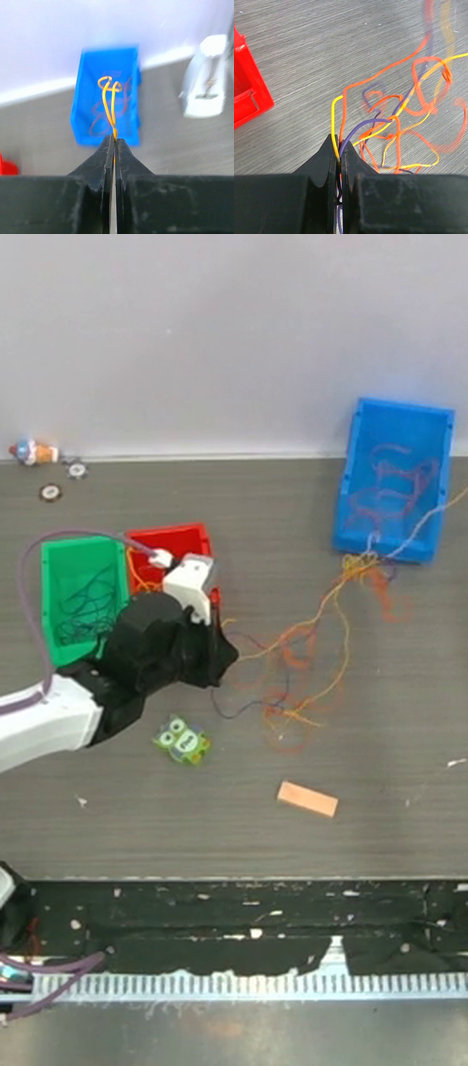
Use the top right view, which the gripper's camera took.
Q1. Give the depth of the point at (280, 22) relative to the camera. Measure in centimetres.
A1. ~24 centimetres

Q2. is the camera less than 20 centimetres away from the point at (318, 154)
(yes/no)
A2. Yes

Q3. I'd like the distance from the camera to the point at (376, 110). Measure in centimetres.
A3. ~27 centimetres

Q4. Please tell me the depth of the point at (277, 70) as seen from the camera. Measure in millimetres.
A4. ~232 millimetres

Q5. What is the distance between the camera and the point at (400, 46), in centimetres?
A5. ~30 centimetres

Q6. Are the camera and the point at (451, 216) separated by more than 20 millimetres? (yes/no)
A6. Yes

